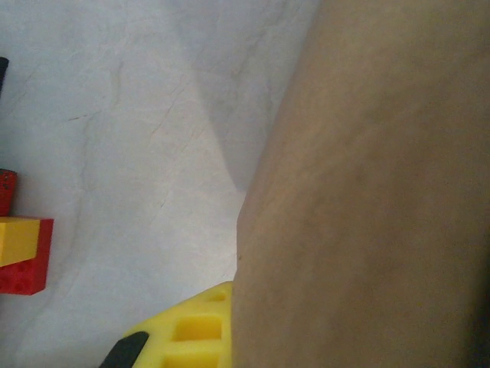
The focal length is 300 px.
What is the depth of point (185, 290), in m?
0.27
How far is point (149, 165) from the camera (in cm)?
27.6
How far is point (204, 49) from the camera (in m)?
0.28
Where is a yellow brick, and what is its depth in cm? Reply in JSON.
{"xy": [19, 233], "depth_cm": 23.0}
